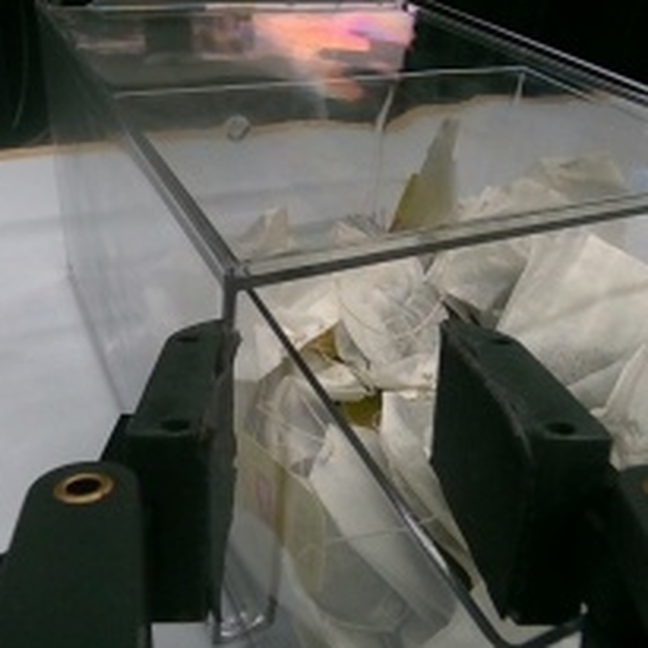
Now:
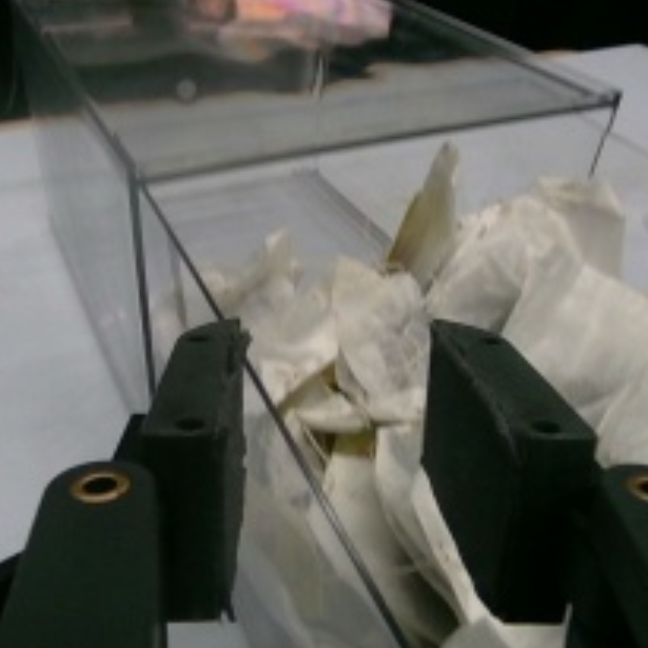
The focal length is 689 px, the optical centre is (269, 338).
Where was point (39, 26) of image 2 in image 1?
[73, 43]
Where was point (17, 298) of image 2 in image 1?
[28, 368]
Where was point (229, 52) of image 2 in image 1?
[288, 83]
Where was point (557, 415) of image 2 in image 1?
on the gripper
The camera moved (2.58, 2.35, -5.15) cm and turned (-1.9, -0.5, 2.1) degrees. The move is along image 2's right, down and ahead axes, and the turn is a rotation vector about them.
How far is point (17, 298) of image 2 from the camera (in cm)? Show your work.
In image 1: (28, 368)
Lens distortion: small
Without the rotation = (28, 368) rotated by (1.9, 0.5, -2.1) degrees = (36, 354)
Disparity in y = 354 - 298 = 56 px
Pixels from centre = 354 - 338 = 16 px
Depth = (focal length × move down - pixels from centre × move ahead) / disparity = (689 × 2.35 - 16 × (-5.15)) / 56 = (1619.15 - (-82.4)) / 56 = 1701.55 / 56 = 30.4 cm
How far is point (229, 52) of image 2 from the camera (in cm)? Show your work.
In image 1: (288, 83)
Lens distortion: small
Without the rotation = (288, 83) rotated by (1.9, 0.5, -2.1) degrees = (284, 56)
Disparity in x = 284 - 229 = 55 px
Pixels from centre = 284 - 269 = 15 px
Depth = (focal length × move right - pixels from centre × move ahead) / disparity = (689 × 2.58 - 15 × (-5.15)) / 55 = (1777.62 - (-77.25)) / 55 = 1854.87 / 55 = 33.7 cm
